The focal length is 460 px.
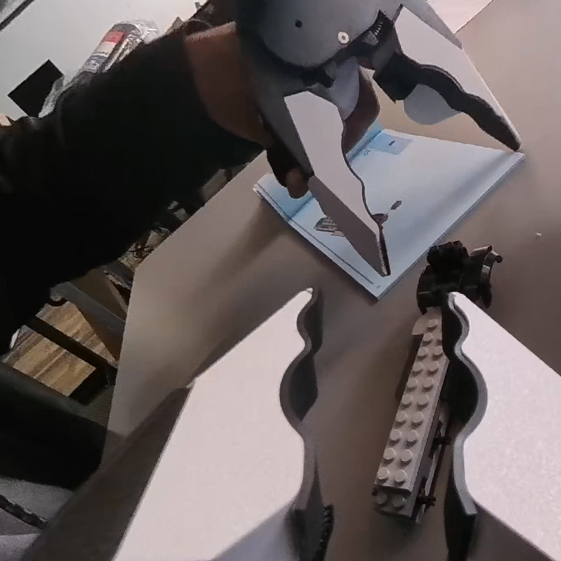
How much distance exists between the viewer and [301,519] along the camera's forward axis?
6.8cm

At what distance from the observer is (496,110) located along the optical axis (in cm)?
26.2

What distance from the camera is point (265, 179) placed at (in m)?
0.45

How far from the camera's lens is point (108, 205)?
1.332ft

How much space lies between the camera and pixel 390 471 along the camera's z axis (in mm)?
164

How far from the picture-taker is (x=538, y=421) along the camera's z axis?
0.248 feet

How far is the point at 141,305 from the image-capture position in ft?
1.94

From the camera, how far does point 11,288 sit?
0.45 meters

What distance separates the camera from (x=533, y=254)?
0.689 feet
